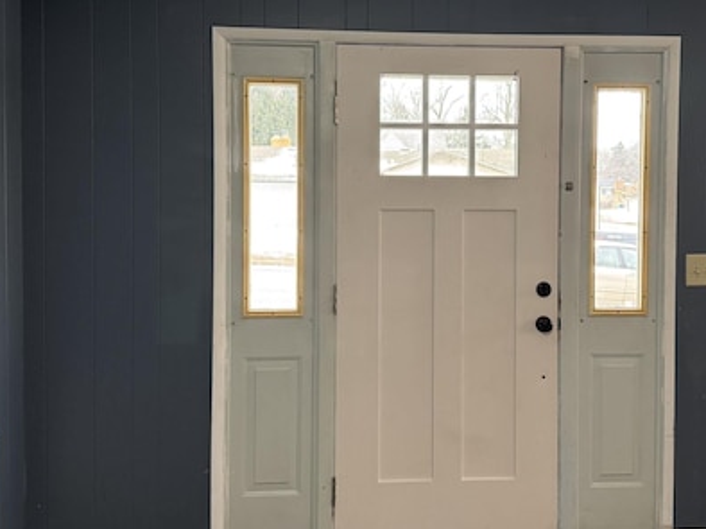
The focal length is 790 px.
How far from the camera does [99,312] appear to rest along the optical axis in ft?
10.3

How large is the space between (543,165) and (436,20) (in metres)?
0.73

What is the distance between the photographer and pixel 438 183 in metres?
3.16

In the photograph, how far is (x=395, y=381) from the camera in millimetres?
3234

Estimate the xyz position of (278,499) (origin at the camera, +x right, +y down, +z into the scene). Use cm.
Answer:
(-29, 93, 324)

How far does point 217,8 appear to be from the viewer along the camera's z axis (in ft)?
10.0

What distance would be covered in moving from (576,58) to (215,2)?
1.46m

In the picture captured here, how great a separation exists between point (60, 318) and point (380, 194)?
1329 millimetres

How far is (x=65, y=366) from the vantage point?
3147 mm

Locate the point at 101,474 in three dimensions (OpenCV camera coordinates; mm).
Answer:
(-973, 809, 3184)

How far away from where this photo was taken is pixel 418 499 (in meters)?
3.27

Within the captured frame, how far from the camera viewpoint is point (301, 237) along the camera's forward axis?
10.4ft

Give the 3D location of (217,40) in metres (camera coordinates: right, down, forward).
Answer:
(-0.53, -0.87, 3.06)

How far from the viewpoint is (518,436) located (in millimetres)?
3268

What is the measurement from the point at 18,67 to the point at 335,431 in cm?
185

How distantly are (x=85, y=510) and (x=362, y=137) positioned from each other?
181cm

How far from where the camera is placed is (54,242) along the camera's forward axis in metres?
3.10

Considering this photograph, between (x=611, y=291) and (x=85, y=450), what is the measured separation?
7.23ft
